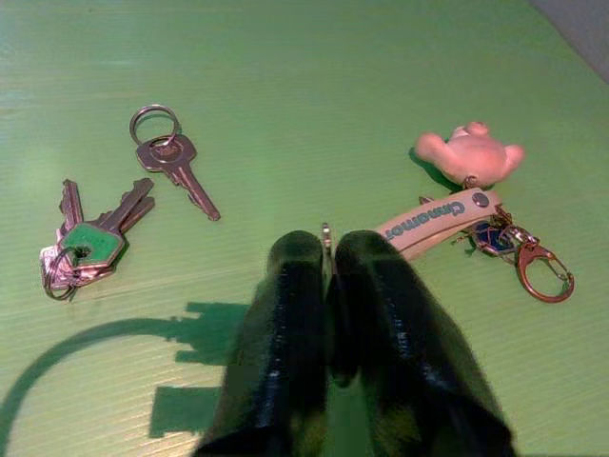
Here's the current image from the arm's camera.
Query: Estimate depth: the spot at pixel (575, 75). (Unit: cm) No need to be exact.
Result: 27 centimetres
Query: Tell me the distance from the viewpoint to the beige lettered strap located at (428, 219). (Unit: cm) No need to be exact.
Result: 16 centimetres
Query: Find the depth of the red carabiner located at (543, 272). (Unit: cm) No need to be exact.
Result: 18 centimetres
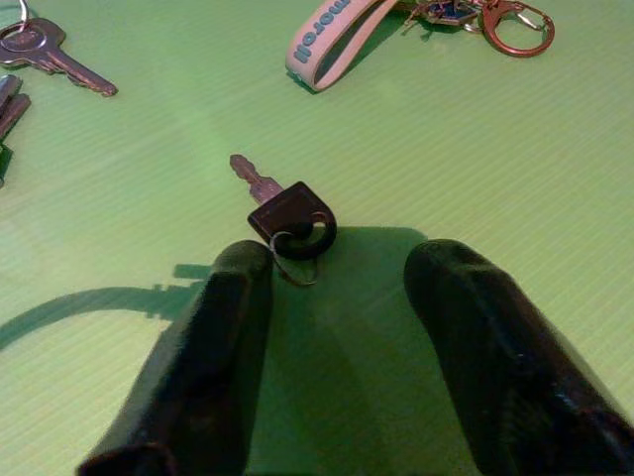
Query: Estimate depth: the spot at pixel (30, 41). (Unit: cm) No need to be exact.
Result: 15 centimetres
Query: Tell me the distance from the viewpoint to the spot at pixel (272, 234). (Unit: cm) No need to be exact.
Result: 11 centimetres
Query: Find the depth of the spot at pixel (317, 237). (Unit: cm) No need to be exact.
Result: 11 centimetres
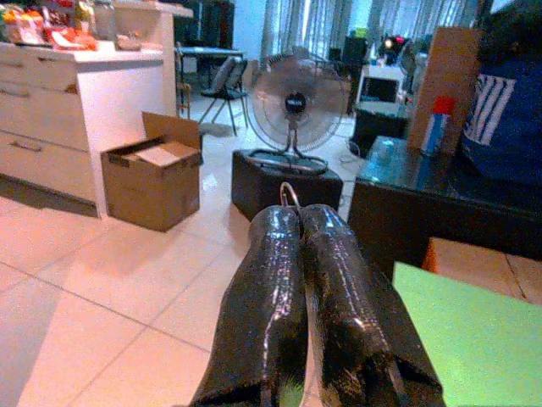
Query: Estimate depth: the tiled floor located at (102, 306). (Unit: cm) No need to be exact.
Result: 110 centimetres
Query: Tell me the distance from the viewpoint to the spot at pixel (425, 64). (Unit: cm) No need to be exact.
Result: 105 centimetres
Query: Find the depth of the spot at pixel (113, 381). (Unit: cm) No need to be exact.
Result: 88 centimetres
